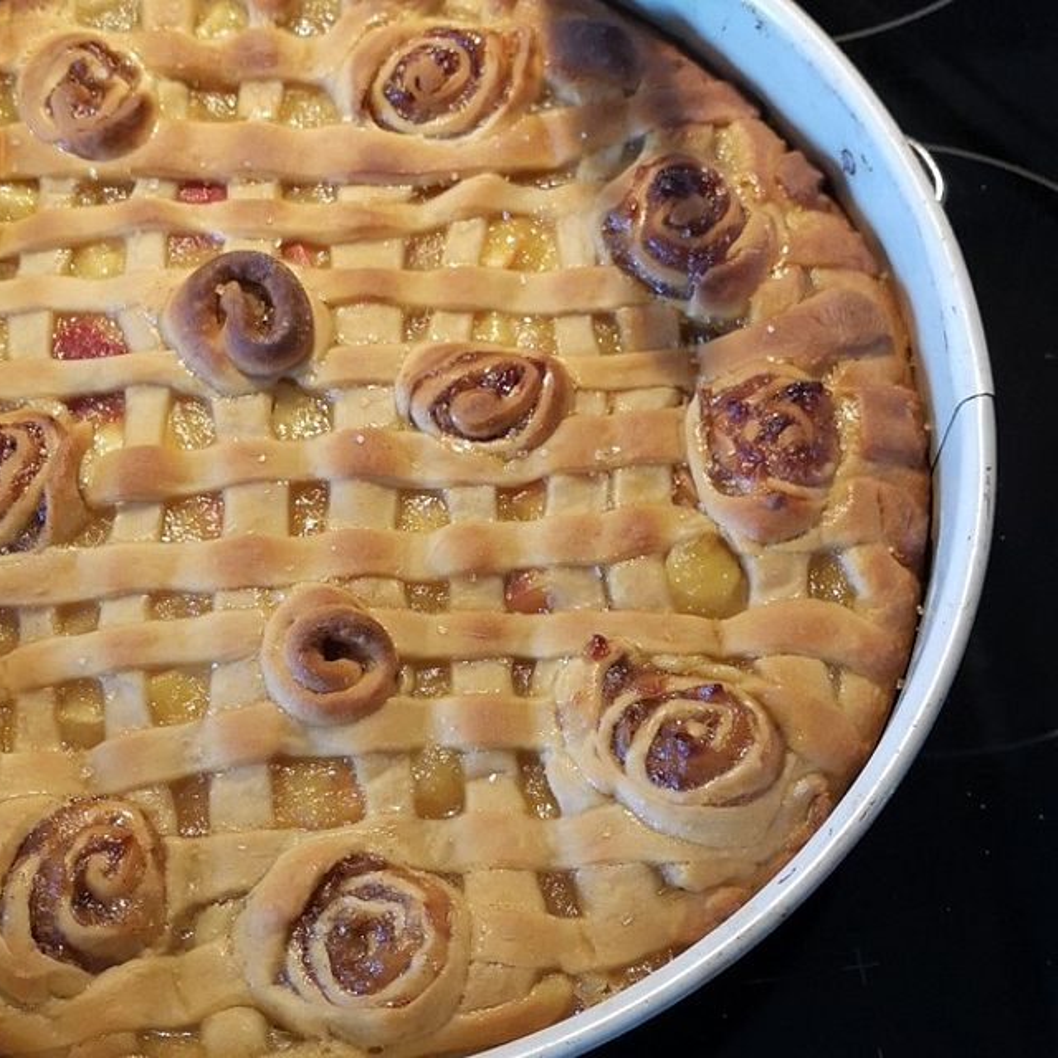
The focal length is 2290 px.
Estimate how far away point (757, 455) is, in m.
0.470
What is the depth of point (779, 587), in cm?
46.6
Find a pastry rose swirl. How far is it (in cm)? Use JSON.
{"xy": [675, 744], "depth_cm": 44.4}
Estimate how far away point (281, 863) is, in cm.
44.2
